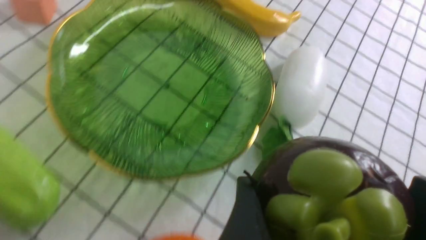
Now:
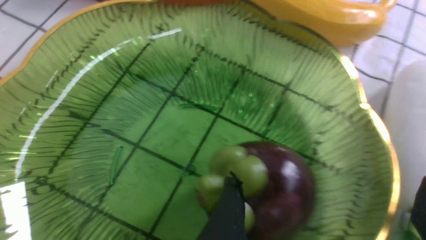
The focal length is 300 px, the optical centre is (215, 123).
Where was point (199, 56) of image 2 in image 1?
[180, 25]
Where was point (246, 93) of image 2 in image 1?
[205, 51]
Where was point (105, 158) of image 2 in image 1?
[119, 69]
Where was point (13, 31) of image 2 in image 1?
out of view
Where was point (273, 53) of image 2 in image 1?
[222, 30]
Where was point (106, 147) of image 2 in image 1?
[120, 63]
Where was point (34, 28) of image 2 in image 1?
out of view
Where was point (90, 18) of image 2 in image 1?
out of view
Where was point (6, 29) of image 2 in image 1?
out of view
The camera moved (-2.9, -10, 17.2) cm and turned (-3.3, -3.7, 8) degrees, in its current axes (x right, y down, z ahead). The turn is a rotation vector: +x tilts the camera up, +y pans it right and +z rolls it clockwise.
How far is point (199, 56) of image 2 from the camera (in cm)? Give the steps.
Same point in image 1: (180, 25)
Lens distortion: small
With the camera's turn undone = (180, 25) rotated by (3.3, 3.7, -8) degrees = (184, 11)
Disparity in y = 11 - 56 = -45 px
Pixels from centre = 11 - 123 = -112 px
Depth = (focal length × move down - pixels from centre × move ahead) / disparity = (300 × (-10) - (-112) × 17.2) / (-45) = (-3000 - (-1926.4)) / (-45) = -1073.6 / (-45) = 23.9 cm
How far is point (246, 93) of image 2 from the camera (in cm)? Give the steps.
Same point in image 1: (205, 51)
Lens distortion: small
With the camera's turn undone = (205, 51) rotated by (3.3, 3.7, -8) degrees = (213, 33)
Disparity in y = 33 - 93 = -60 px
Pixels from centre = 33 - 123 = -90 px
Depth = (focal length × move down - pixels from centre × move ahead) / disparity = (300 × (-10) - (-90) × 17.2) / (-60) = (-3000 - (-1548)) / (-60) = -1452 / (-60) = 24.2 cm
